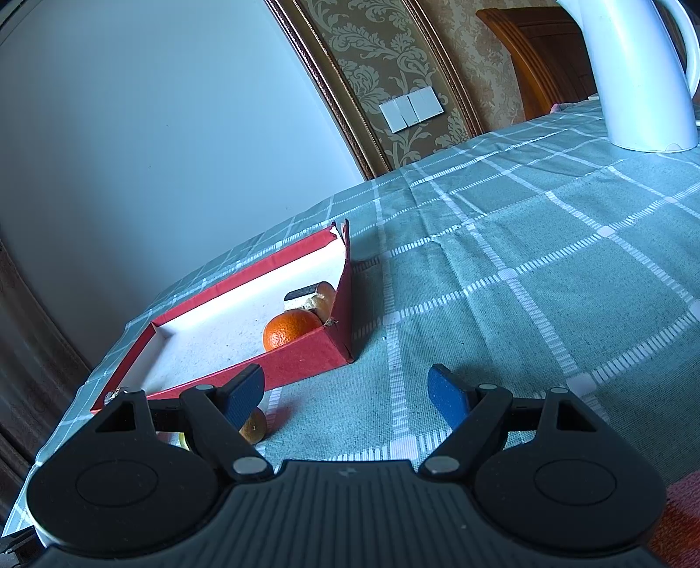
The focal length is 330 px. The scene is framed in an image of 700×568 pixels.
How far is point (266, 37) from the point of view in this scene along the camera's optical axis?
2.298 ft

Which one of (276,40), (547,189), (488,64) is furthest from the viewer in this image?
(488,64)

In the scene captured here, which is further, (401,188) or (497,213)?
(401,188)

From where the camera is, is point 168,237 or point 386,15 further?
point 168,237

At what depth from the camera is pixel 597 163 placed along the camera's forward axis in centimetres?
27.0

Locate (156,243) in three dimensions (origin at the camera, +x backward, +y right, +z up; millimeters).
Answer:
(-882, -588, 149)

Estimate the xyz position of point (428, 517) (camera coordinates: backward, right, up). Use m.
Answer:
(-0.042, 0.013, -0.036)

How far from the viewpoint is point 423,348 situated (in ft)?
0.621

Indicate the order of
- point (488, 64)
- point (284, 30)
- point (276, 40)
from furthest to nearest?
point (488, 64) > point (276, 40) > point (284, 30)

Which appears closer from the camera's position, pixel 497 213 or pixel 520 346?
pixel 520 346

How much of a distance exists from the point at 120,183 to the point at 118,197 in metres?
0.044

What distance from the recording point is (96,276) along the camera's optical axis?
86.9cm

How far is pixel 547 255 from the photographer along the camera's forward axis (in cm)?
20.1

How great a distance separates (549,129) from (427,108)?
43.5 cm

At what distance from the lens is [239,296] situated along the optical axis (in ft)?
1.294

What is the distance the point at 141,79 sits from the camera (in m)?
0.675

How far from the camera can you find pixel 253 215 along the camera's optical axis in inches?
35.74

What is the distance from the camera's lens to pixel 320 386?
0.206 metres

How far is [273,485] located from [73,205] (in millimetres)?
1180

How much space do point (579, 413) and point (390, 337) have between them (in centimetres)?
14.7

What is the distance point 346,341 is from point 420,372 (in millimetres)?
59

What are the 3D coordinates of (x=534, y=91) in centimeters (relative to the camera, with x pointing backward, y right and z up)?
(-76.7, 59.6, 63.4)

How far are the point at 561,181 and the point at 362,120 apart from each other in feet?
2.075
